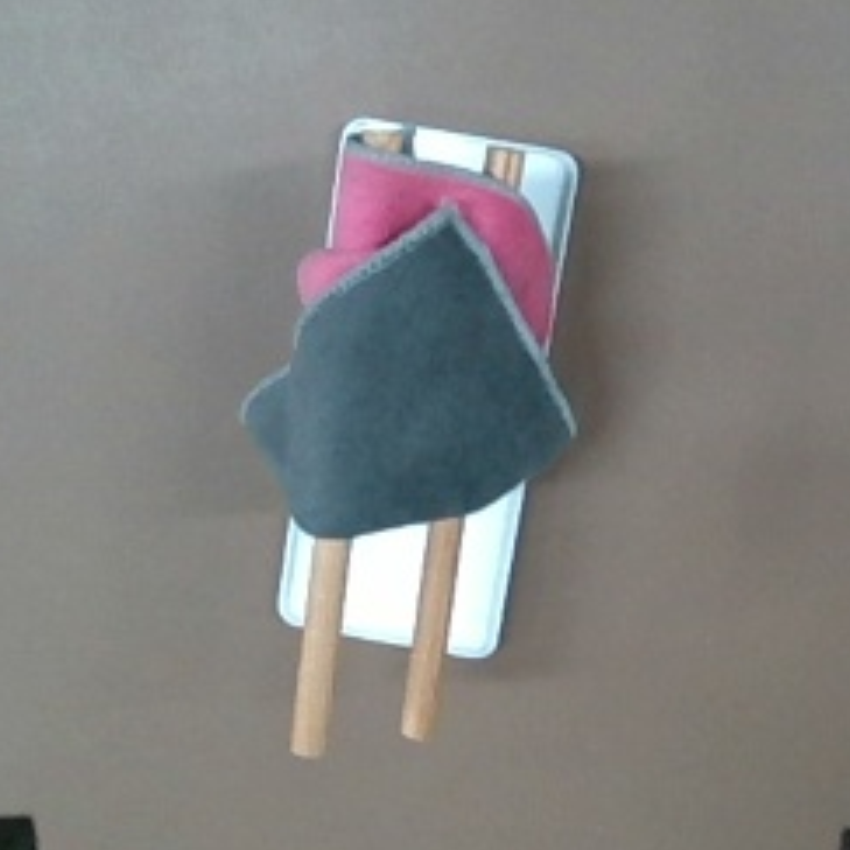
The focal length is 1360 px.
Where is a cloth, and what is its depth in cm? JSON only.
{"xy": [418, 404], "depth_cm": 49.5}
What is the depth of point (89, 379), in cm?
63.0
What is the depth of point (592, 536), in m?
0.633
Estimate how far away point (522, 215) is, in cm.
50.2
